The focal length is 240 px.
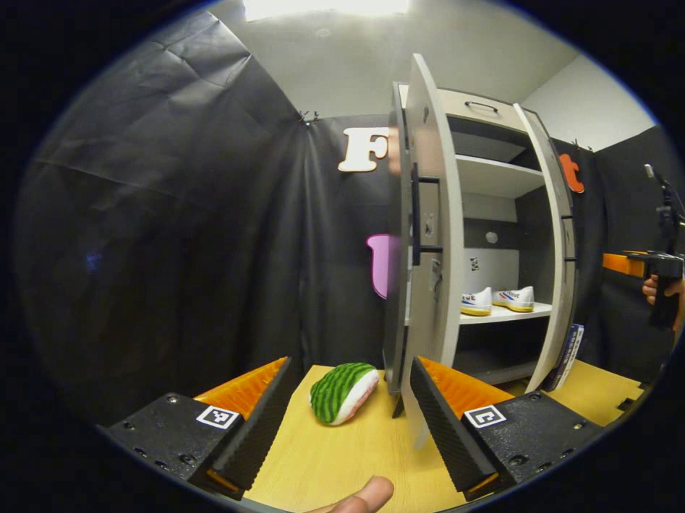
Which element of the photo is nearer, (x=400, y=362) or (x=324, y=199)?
(x=400, y=362)

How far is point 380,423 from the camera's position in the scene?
1.326 feet

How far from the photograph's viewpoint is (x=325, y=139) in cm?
105.8

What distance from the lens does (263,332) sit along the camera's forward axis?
2.415ft

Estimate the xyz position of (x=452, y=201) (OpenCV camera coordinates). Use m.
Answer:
(0.109, -0.063, 0.206)

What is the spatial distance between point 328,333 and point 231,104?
40.69 inches

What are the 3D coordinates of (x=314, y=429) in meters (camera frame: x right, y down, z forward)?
(-0.071, 0.452, 0.386)

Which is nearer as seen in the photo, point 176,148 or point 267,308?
point 176,148

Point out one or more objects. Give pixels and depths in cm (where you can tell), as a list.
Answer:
- green striped watermelon plush [344,391]: 44.9 cm
- yellow wooden table [323,458]
- white shoe cabinet [496,176]: 52.5 cm

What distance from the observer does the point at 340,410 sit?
41.9cm

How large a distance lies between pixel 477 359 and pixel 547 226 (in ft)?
1.627

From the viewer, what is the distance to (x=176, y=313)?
0.384m

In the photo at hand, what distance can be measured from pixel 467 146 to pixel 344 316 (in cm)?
88.8

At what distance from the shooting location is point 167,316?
14.12 inches

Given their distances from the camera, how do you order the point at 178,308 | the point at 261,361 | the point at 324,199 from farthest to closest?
the point at 324,199, the point at 261,361, the point at 178,308

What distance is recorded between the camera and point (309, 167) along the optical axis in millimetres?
1039

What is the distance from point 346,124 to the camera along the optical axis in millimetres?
1048

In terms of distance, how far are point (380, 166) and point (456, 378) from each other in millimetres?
1008
